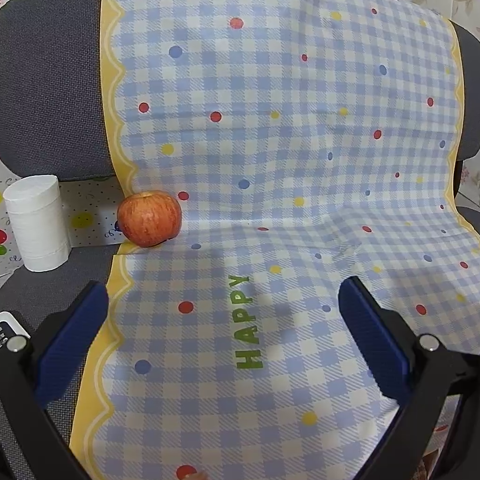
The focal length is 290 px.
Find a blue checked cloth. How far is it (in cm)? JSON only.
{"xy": [270, 151], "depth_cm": 35.6}
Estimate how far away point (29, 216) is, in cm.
27.0
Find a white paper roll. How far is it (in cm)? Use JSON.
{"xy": [38, 223], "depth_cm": 27.9}
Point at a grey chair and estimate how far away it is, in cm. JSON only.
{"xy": [38, 68], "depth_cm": 26.2}
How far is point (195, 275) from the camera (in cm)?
31.3
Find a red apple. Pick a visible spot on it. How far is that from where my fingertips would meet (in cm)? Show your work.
Where the fingertips would meet: at (221, 278), depth ~ 13.1 cm
Red apple: at (150, 219), depth ~ 33.0 cm
Ahead = object depth - fingertip depth = 33.0 - 13.1 = 19.9 cm
Right of the fingertips ~ -8.5 cm
Down from the fingertips ~ -1.7 cm
Total distance = sqrt(ahead**2 + right**2 + down**2) = sqrt(19.9**2 + (-8.5)**2 + (-1.7)**2) = 21.7 cm
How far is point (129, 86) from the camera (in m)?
0.293
